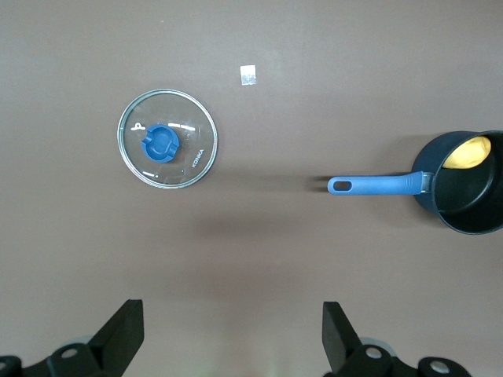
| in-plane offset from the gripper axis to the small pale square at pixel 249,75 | right: 0.2cm and up: 22.7cm |
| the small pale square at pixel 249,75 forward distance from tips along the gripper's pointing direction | 36.5cm |
